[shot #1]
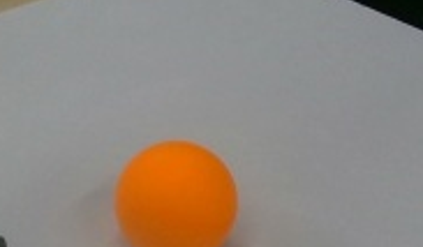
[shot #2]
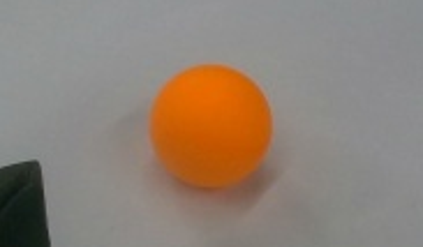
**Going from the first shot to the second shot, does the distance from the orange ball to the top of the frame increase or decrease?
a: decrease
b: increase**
a

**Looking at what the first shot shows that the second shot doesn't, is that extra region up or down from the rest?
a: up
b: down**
a

